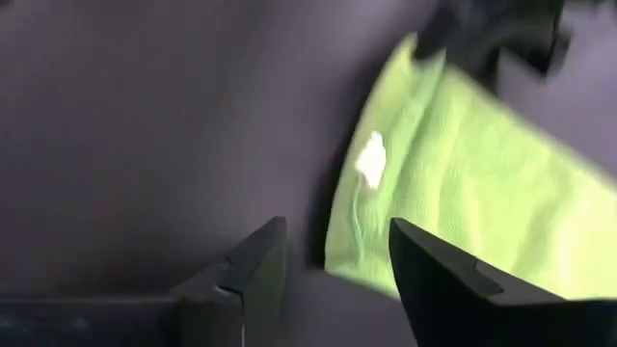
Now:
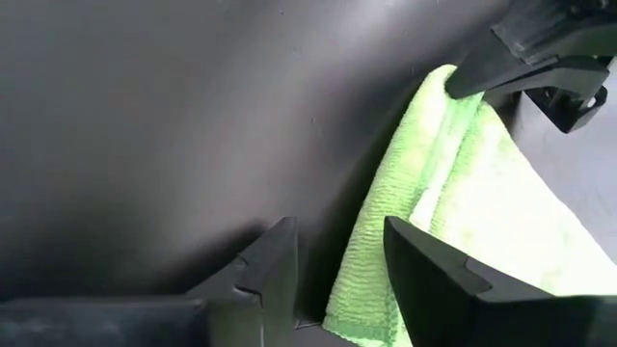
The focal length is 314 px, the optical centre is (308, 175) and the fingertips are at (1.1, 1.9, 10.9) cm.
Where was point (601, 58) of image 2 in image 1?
[548, 4]
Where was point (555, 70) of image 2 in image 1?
[504, 21]
